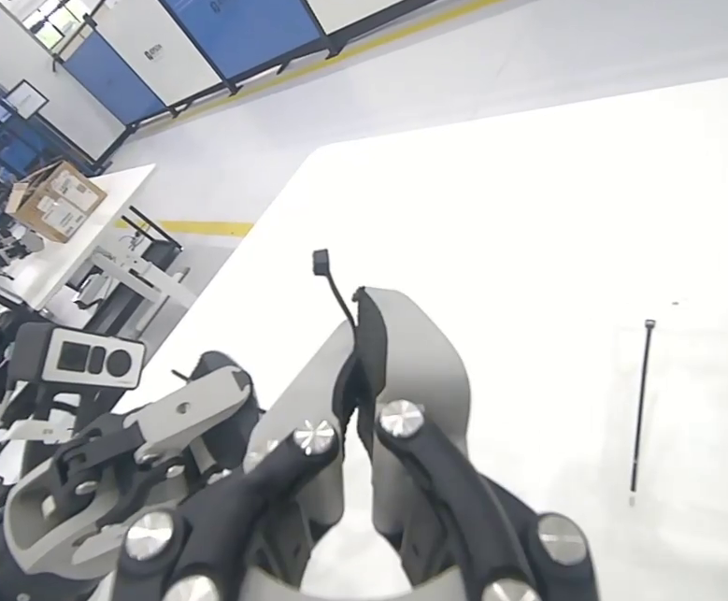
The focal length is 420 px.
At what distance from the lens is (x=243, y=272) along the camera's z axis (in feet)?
1.986

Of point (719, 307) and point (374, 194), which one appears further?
point (374, 194)

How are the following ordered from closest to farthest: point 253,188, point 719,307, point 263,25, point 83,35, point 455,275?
point 719,307 < point 455,275 < point 253,188 < point 263,25 < point 83,35

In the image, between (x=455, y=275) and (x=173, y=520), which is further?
(x=455, y=275)

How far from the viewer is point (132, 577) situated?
0.065 meters

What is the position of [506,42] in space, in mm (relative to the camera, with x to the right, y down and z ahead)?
(599, -1064, 1743)

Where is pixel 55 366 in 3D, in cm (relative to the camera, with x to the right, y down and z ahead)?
(-17.2, 3.8, 24.1)

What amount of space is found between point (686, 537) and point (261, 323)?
1.421 feet

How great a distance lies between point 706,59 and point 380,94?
131.4 centimetres

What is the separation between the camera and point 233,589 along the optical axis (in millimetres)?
59

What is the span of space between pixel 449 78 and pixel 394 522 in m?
2.043

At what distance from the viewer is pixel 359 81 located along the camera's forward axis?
2.279 metres

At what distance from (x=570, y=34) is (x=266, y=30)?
193.6 cm

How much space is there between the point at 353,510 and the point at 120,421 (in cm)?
18.5

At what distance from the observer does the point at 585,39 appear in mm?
1487

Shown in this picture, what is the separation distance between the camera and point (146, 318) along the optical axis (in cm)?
219.2

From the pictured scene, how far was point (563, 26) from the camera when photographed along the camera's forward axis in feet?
5.224

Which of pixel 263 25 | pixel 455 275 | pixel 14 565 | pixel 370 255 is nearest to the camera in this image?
pixel 14 565

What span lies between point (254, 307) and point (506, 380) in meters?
0.345

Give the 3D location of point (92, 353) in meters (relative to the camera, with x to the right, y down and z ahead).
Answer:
(-0.163, 0.033, 0.259)

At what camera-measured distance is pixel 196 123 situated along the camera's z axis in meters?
3.479

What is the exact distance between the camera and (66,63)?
375.3 centimetres

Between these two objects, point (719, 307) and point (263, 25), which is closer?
point (719, 307)
